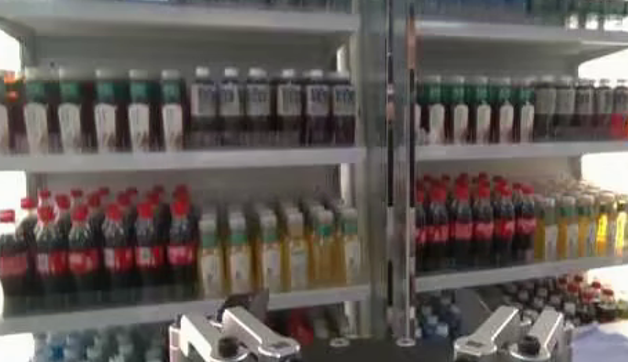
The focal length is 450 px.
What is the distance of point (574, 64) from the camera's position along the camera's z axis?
1312mm

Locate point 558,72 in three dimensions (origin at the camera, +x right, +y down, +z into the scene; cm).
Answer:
(72.5, -32.1, 130.0)

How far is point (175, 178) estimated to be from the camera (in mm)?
1102

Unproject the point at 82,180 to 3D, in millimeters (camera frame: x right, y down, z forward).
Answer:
(-527, -1, 1061)

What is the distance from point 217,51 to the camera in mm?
1092

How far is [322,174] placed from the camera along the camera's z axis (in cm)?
118.9

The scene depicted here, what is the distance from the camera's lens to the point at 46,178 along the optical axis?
1043 mm

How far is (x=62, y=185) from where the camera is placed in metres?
1.044

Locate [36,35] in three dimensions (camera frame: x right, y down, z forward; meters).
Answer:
(-0.580, -0.304, 0.979)

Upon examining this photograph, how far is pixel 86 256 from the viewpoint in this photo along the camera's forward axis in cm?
83.6

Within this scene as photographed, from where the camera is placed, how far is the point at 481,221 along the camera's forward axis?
0.982 m

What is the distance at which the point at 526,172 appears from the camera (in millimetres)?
1323
